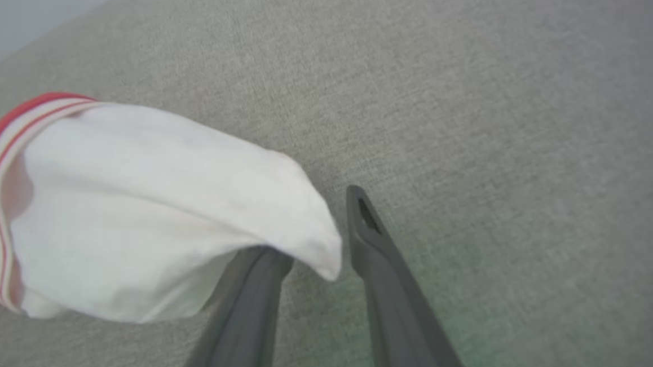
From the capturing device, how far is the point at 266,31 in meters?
0.16

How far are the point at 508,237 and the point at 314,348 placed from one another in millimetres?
81

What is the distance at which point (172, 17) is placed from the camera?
0.19 m

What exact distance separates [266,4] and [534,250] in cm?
19.4

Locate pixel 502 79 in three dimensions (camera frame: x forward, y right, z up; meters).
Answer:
(0.123, 0.079, 0.047)

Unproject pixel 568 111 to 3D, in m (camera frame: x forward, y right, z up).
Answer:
(0.113, 0.101, 0.030)

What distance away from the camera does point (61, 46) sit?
0.21 m

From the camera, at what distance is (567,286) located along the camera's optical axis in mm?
92

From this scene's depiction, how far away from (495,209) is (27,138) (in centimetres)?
17.2

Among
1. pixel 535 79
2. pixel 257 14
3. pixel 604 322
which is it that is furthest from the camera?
pixel 257 14

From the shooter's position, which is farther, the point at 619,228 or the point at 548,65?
the point at 548,65

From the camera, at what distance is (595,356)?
3.28 inches

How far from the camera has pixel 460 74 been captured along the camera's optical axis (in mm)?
128

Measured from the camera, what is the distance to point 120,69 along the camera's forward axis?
0.572 feet

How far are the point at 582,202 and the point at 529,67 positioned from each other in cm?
6.4

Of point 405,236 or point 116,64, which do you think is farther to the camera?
point 116,64

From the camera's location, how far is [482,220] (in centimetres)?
10.4

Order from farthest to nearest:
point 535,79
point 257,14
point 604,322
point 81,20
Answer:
1. point 81,20
2. point 257,14
3. point 535,79
4. point 604,322

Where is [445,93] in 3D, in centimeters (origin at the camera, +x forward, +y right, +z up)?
(12.5, 5.4, 4.1)

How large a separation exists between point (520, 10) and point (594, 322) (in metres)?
0.14

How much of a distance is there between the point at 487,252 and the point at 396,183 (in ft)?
0.13

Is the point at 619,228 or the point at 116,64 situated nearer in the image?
the point at 619,228

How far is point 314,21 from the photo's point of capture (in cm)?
15.7
